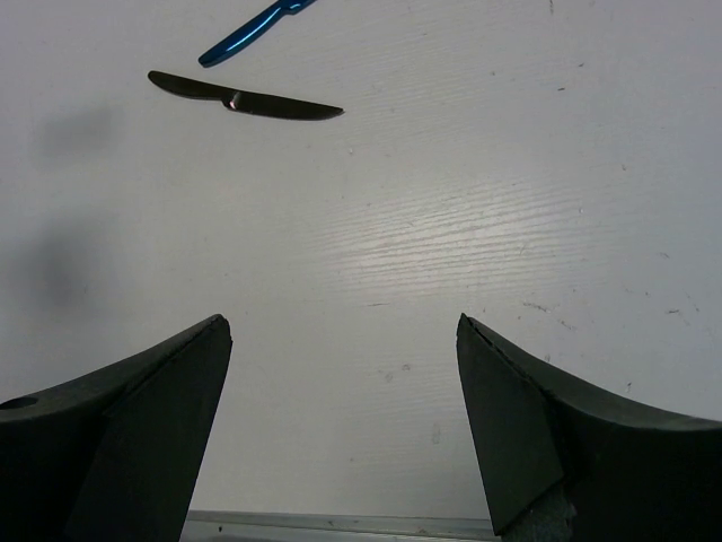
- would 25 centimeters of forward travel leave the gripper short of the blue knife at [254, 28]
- yes
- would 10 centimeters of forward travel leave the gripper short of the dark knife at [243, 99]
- yes
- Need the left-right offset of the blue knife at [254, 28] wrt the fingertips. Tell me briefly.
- 9.6 centimeters to the left.
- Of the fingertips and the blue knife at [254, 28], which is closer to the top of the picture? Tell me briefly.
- The blue knife at [254, 28] is closer to the top edge than the fingertips.
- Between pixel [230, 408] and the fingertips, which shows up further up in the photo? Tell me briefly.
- In the photo, the fingertips appear further up.
